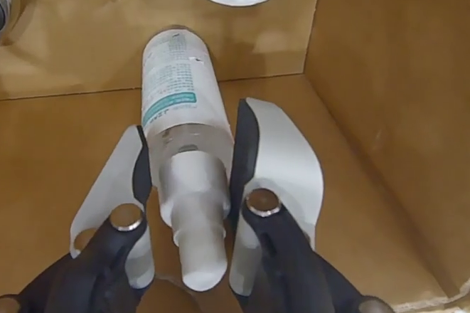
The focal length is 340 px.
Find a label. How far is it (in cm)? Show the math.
Pixel: (178, 77)
Edge pixels: (142, 84), (214, 78)
Apparent span = sqrt((214 - 142)^2 + (84 - 78)^2) = 72 px
True span ≈ 3.4 cm
Distance = focal length * true span / apparent span = 340 * 3.4 / 72 = 16.1 cm
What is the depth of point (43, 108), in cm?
20.5
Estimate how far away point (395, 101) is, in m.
0.137
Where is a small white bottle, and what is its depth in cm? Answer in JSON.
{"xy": [185, 121], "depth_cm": 12.3}
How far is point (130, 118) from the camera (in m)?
0.195
